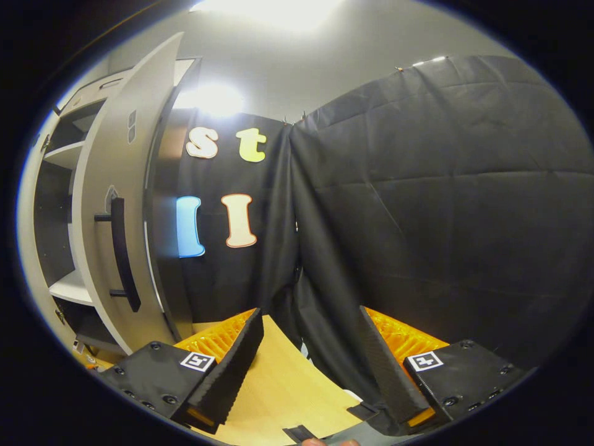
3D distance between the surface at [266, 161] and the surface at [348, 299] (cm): 102.4
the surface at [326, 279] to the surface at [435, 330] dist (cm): 59.2
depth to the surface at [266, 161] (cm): 120.5
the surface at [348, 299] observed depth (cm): 82.4
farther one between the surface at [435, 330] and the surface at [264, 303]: surface at [264, 303]
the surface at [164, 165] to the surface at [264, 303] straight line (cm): 99.5
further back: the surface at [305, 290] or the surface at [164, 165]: surface at [305, 290]
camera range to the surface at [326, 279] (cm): 93.6
